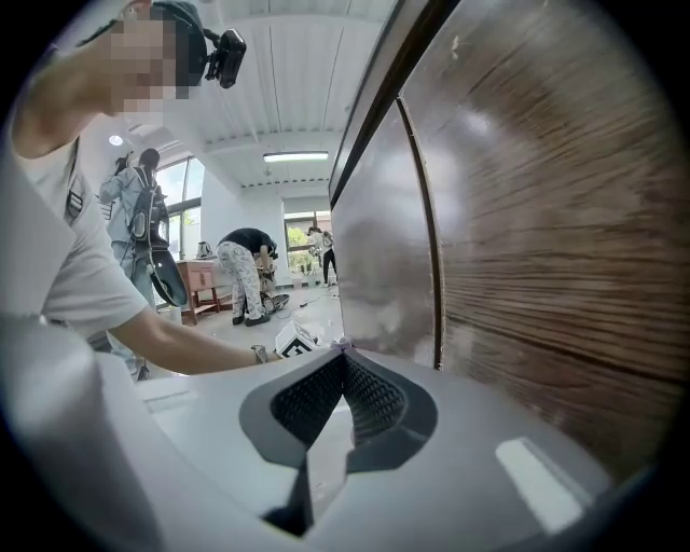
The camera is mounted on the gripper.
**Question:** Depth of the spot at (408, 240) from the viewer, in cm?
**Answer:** 15.0 cm.

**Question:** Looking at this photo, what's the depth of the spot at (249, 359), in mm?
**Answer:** 292 mm.

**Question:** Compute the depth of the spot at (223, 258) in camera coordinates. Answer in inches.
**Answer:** 55.0 in.

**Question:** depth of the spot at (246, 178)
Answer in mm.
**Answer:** 3424 mm.

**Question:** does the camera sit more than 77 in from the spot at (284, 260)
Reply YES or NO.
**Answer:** YES.

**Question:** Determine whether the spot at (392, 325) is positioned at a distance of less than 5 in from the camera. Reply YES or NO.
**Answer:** NO.

